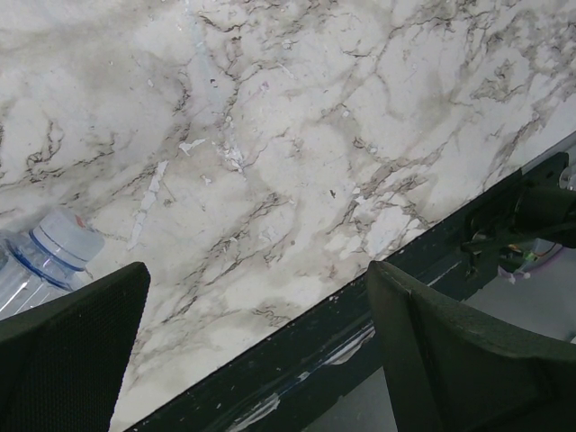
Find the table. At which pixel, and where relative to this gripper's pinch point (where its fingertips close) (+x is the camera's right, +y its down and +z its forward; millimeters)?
(295, 135), offset (18, -81, 147)

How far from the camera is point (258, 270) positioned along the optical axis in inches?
12.23

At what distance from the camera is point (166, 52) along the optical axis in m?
0.231

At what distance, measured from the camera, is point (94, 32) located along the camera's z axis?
209 mm

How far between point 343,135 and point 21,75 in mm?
220

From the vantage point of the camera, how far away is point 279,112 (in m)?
0.282

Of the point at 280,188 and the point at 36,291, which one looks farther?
the point at 280,188

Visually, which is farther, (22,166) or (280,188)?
(280,188)

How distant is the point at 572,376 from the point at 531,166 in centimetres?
51.9

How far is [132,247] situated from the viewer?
9.89 inches

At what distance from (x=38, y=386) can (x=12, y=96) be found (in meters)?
0.179

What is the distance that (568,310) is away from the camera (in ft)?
2.230

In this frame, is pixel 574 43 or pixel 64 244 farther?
pixel 574 43

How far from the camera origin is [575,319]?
70.7cm

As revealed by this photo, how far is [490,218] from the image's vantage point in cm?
46.1

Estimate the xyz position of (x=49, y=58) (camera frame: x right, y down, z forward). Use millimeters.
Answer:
(-126, -83, 201)

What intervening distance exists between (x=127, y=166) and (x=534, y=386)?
9.09 inches

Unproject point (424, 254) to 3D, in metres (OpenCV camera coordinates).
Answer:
(0.145, 0.041, 0.420)
